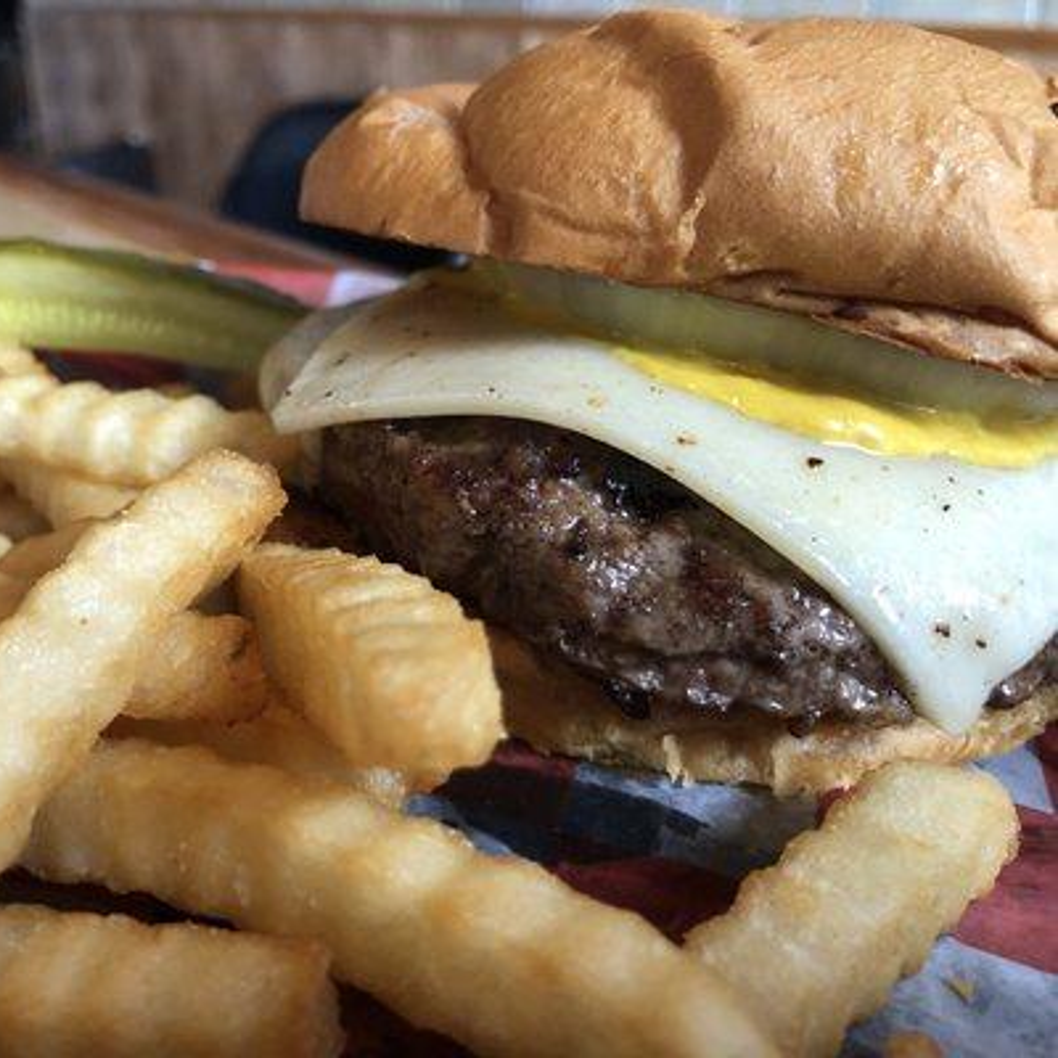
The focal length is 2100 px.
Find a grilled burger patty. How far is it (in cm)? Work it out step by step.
Location: (612, 572)
Edges: (326, 445), (1009, 704)
Size in pixels = sqrt((1009 - 326)^2 + (704 - 445)^2) = 730 px
True size: about 8.7 cm
Depth = focal length * true size / size in pixels = 2100 * 8.7 / 730 = 25.0 cm
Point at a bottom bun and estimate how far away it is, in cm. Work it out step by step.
Location: (731, 739)
Edges: (509, 712), (1043, 728)
Size in pixels = sqrt((1043 - 509)^2 + (728 - 712)^2) = 534 px
True size: about 6.7 cm
Depth = focal length * true size / size in pixels = 2100 * 6.7 / 534 = 26.3 cm
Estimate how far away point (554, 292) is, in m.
0.269
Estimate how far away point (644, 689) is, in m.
0.250
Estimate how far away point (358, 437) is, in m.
0.273
